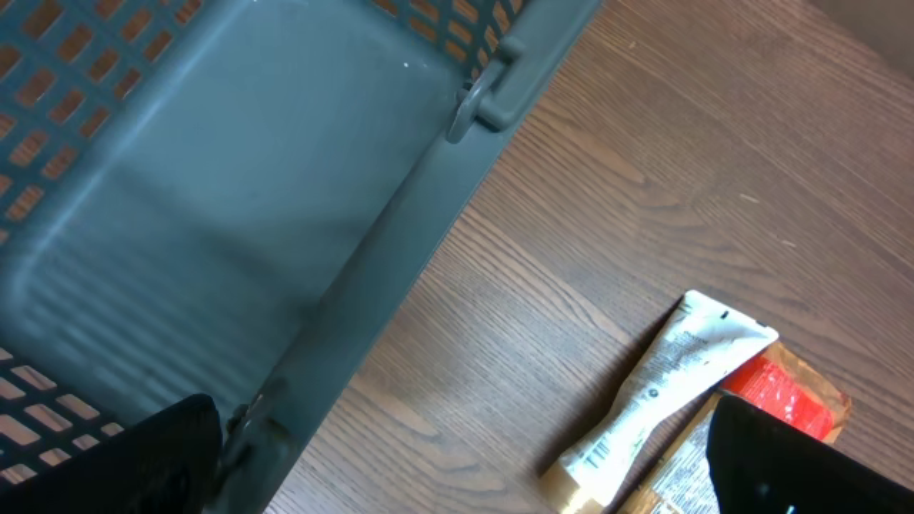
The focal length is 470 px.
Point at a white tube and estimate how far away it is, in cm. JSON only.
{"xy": [709, 340], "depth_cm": 35.5}
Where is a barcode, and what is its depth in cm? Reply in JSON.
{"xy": [594, 459], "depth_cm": 33.5}
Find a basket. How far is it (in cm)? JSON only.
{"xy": [252, 142], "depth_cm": 36.5}
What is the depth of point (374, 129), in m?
0.375
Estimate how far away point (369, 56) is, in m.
0.382
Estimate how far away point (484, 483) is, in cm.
37.2
